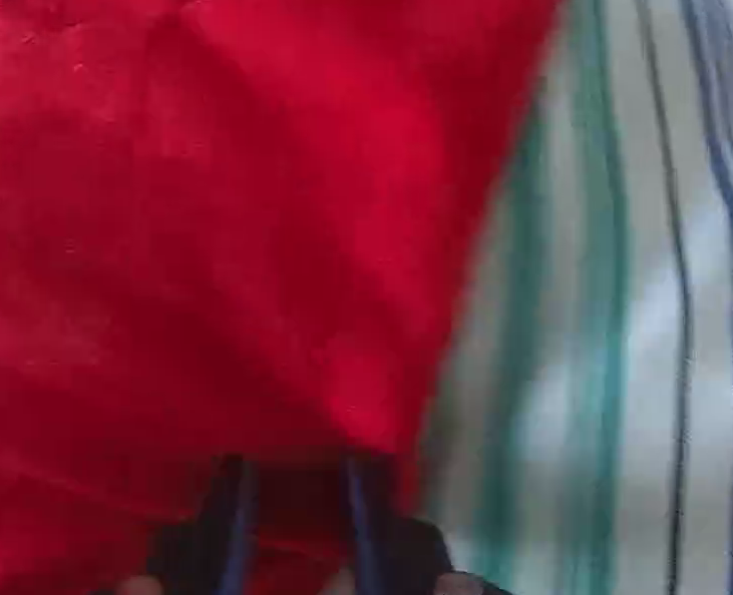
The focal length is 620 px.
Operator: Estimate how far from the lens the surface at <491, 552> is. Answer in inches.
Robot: The depth is 4.1 inches.
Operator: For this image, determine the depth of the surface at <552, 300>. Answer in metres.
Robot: I'd say 0.118 metres.
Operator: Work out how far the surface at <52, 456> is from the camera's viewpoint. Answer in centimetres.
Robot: The surface at <52, 456> sits about 10.9 centimetres away.
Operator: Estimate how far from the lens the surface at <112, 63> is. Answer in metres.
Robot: 0.133 metres from the camera.
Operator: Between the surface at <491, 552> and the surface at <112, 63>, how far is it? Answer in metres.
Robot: About 0.137 metres.
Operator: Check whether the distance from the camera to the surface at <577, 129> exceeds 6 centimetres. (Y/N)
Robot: Y
